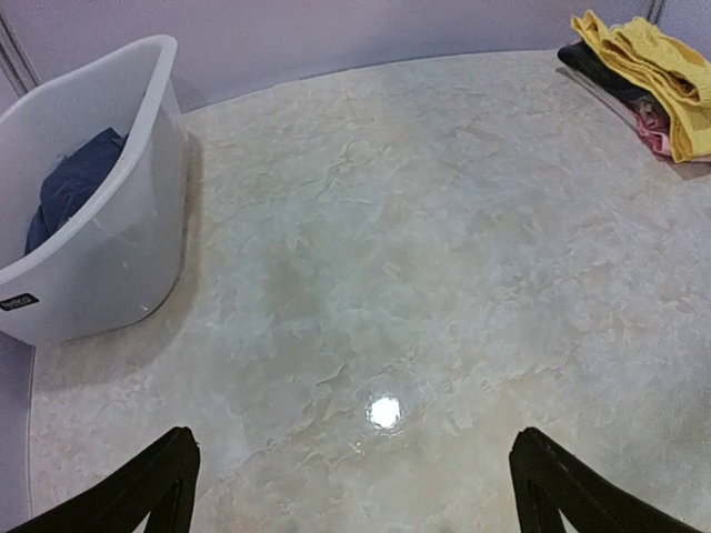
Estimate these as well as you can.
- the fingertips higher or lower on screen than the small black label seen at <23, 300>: lower
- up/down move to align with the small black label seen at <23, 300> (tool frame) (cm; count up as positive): -3.2
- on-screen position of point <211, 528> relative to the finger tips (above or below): below
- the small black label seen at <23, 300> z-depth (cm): 21.6
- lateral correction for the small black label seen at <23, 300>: left
